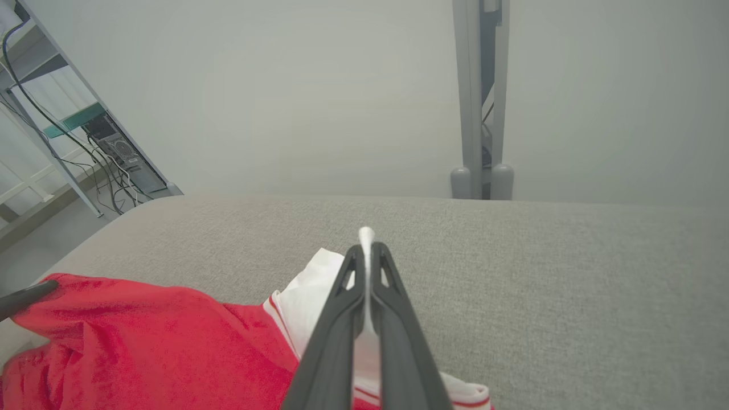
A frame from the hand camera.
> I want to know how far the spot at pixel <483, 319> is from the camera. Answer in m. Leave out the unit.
0.19
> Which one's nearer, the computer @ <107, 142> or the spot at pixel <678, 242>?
spot at pixel <678, 242>
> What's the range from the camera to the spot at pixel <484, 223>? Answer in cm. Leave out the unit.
27
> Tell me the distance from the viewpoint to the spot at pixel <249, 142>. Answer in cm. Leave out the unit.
64
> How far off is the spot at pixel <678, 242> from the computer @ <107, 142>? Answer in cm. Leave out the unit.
178
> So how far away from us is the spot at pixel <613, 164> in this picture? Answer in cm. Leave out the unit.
44
